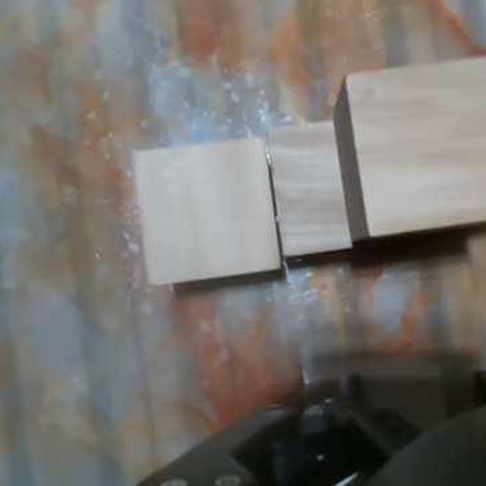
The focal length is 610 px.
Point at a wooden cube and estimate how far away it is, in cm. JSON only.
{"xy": [301, 146], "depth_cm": 27.1}
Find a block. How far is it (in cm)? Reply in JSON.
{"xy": [203, 182], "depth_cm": 26.8}
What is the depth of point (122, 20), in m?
0.328
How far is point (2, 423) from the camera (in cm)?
31.5
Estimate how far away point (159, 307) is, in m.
0.322
